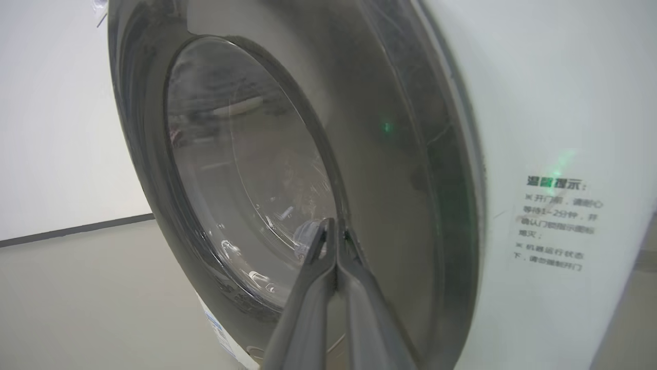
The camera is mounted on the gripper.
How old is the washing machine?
The photo can't show how old the washing machine is.

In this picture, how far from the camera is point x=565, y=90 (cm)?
8.4

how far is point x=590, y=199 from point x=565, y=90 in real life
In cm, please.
4.2

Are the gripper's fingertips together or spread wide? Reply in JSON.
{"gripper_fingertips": "together"}

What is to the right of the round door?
Printed Chinese text on a white surface is to the right of the round door.

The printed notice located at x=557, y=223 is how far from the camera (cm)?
9.8

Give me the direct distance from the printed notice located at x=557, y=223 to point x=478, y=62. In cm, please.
7.2

